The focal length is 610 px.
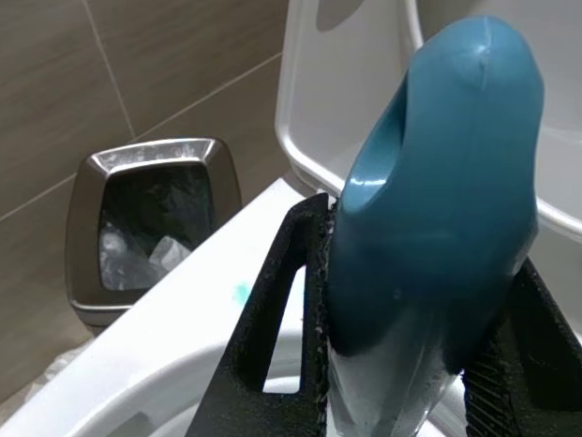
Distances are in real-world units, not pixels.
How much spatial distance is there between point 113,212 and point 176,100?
16.6 centimetres

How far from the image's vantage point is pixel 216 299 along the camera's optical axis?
420mm

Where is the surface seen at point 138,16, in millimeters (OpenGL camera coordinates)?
(-161, 215, -668)

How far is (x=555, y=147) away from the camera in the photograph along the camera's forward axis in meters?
0.30

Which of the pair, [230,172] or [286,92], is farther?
[230,172]

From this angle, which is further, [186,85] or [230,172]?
[186,85]

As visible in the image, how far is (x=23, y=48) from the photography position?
60.0 centimetres

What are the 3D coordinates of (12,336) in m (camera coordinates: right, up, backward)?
(-0.353, -0.151, -0.786)

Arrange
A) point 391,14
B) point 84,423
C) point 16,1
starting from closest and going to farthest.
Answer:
point 391,14 → point 84,423 → point 16,1

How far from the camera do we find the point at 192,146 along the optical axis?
0.70 meters

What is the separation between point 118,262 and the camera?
0.65 m

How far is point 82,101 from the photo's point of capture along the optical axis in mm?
678

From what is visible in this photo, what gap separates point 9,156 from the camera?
0.65m

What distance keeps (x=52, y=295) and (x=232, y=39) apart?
1.323 ft

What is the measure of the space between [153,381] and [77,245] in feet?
0.90

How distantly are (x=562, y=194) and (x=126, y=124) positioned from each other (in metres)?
0.55

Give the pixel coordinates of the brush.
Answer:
(431, 284)

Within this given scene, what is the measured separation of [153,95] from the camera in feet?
2.42
